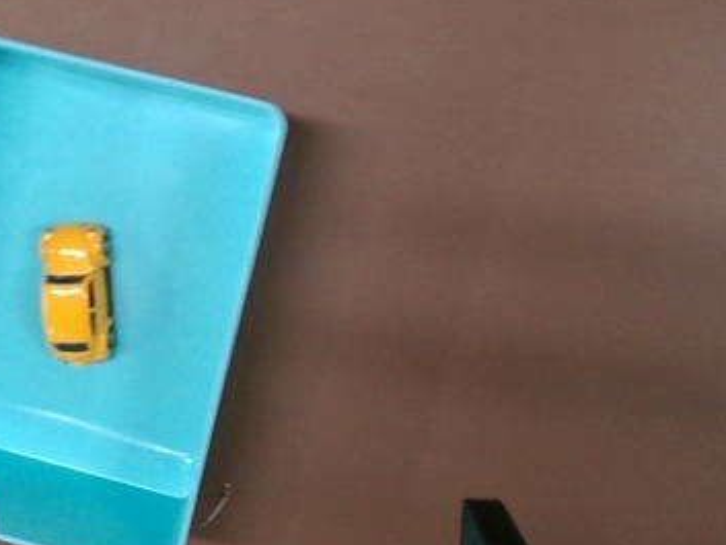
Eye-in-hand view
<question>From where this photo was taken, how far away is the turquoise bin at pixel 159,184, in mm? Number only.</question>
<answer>566</answer>
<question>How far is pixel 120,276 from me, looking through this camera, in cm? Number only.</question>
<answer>58</answer>
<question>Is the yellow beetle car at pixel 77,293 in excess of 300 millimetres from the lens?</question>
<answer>yes</answer>
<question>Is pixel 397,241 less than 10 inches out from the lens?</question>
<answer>no</answer>
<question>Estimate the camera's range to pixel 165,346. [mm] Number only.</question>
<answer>589</answer>
